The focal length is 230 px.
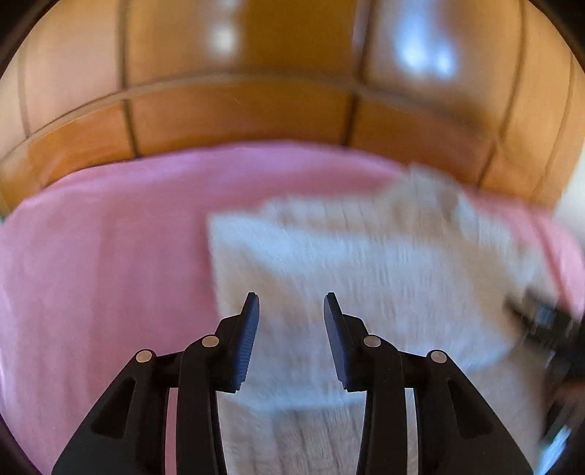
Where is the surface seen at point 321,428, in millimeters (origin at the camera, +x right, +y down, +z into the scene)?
(18, 109, 99)

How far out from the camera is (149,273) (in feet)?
0.56

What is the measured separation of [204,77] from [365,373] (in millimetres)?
389

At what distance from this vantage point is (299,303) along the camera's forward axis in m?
0.15

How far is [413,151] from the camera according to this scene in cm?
37.0

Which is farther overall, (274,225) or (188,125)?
(188,125)

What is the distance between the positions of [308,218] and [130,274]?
0.568 feet

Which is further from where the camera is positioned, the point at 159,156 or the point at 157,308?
the point at 159,156

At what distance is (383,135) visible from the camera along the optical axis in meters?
0.35

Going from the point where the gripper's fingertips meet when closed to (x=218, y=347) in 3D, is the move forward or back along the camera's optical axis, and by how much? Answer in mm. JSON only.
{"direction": "back", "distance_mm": 58}

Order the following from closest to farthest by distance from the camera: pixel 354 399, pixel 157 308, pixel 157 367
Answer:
1. pixel 157 367
2. pixel 354 399
3. pixel 157 308

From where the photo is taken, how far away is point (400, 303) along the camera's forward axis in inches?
6.07

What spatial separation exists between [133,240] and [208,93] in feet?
0.82

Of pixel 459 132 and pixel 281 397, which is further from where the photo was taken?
pixel 459 132

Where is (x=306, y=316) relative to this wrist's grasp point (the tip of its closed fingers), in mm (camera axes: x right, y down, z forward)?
(10, 14, 15)

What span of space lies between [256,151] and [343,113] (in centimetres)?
15.8

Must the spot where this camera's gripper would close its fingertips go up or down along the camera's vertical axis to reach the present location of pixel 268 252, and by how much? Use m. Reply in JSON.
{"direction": "up", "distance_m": 0.027}

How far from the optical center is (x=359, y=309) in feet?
0.50

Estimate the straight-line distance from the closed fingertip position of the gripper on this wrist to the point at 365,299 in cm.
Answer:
6.1

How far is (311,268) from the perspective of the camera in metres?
0.17

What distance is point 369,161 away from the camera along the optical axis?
1.133ft

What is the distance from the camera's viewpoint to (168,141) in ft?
1.06

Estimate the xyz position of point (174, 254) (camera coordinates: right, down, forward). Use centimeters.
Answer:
(-10.7, 1.1, 18.7)

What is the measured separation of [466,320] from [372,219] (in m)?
0.13

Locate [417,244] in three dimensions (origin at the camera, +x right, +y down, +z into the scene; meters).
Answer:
(0.122, 0.002, 0.194)

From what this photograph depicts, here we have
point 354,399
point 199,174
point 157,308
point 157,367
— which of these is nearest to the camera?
point 157,367

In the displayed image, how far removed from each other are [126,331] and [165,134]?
327 mm
